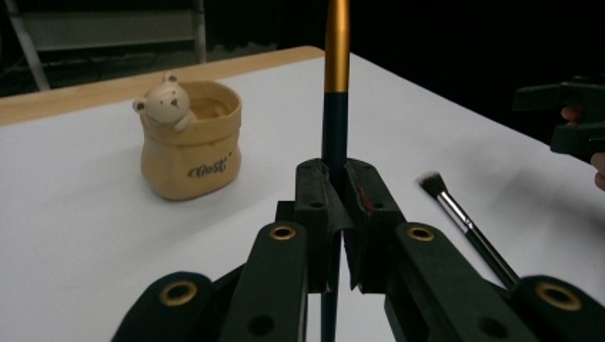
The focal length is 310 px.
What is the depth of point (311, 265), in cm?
7.7
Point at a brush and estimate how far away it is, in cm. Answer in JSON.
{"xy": [431, 181], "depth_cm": 32.4}
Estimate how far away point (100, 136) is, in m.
0.312
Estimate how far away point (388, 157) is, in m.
0.368
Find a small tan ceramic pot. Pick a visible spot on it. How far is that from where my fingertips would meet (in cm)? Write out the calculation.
Where the fingertips would meet: pixel (329, 191), depth: about 11.4 cm
Small tan ceramic pot: pixel (191, 156), depth: about 23.7 cm
Ahead = object depth - fingertip depth = 23.7 - 11.4 = 12.3 cm
Right of the fingertips: about -9.5 cm
Down from the fingertips: about -1.9 cm
Straight-line distance = sqrt(ahead^2 + right^2 + down^2) = sqrt(12.3^2 + (-9.5)^2 + (-1.9)^2) = 15.7 cm
